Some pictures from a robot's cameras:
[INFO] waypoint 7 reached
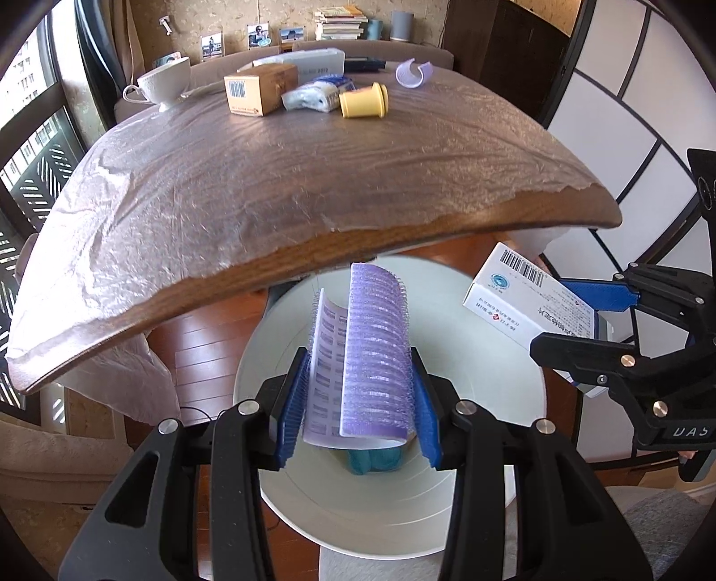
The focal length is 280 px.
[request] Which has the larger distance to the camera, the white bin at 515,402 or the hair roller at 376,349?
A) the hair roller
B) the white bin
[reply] B) the white bin
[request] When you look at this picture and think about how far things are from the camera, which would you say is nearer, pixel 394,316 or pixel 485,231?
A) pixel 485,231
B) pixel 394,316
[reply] B) pixel 394,316
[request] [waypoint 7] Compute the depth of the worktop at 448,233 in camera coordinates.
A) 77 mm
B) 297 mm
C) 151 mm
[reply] C) 151 mm
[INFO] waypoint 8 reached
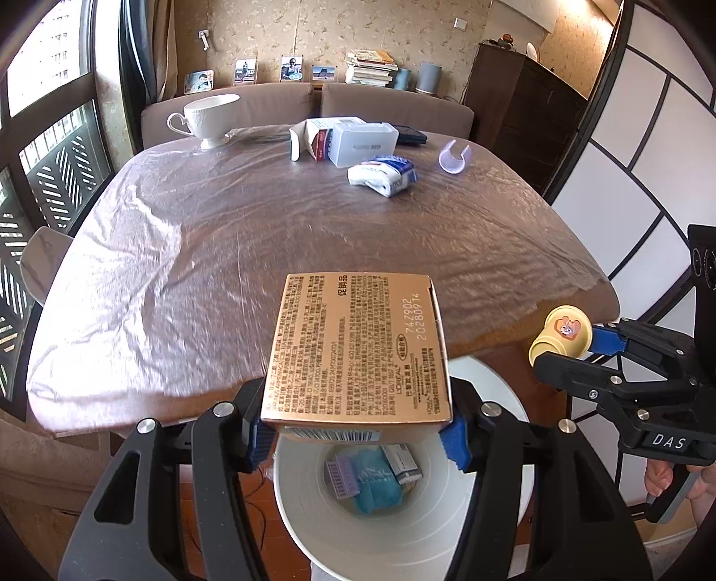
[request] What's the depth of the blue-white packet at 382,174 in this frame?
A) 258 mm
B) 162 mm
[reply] A) 258 mm
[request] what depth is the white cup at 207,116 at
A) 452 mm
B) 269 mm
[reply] B) 269 mm
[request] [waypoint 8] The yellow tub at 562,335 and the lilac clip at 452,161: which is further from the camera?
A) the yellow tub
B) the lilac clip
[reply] B) the lilac clip
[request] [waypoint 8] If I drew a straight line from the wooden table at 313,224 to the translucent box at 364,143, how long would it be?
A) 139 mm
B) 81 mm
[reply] A) 139 mm
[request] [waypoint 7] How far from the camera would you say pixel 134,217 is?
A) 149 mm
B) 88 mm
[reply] A) 149 mm
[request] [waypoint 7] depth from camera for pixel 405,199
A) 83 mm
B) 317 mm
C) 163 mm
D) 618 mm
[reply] C) 163 mm
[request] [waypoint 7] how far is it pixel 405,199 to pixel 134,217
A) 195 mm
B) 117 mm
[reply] A) 195 mm
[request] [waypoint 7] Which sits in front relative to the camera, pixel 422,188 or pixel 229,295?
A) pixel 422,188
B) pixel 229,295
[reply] B) pixel 229,295
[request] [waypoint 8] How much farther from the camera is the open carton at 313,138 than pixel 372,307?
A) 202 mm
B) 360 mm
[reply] A) 202 mm
